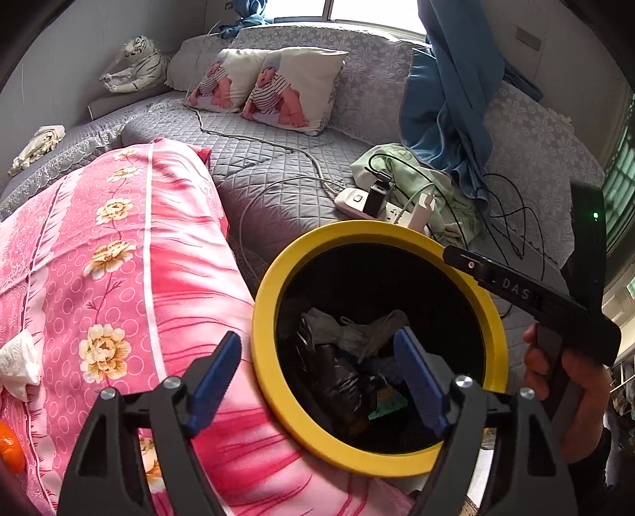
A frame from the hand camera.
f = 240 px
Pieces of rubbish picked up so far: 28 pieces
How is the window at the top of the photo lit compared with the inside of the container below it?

The window is very bright, while the inside of the container is dark.

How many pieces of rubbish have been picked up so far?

So far, 28 pieces of rubbish have been picked up.

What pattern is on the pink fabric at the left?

flowers and small circles

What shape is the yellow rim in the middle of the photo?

round

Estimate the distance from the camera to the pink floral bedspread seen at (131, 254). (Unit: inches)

6.6 inches

